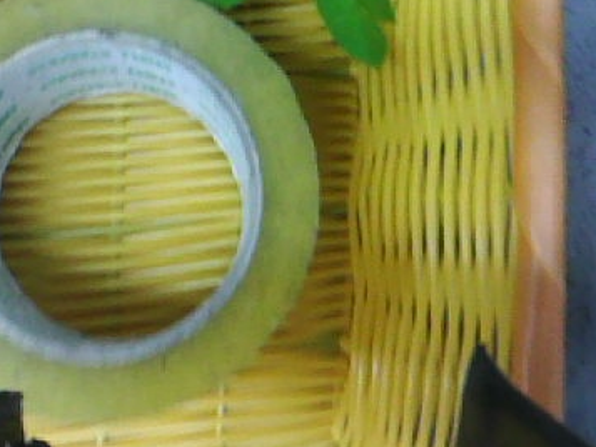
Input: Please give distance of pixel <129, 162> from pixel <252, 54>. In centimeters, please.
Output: About 6.5 centimeters.
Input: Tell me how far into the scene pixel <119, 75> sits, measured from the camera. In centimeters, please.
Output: About 23.5 centimeters.
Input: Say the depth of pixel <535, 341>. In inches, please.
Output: About 6.8 inches.
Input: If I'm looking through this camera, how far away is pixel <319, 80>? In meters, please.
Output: About 0.270 meters.
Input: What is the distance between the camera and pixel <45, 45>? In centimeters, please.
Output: About 21.1 centimeters.
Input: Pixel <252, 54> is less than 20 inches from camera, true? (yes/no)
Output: Yes.
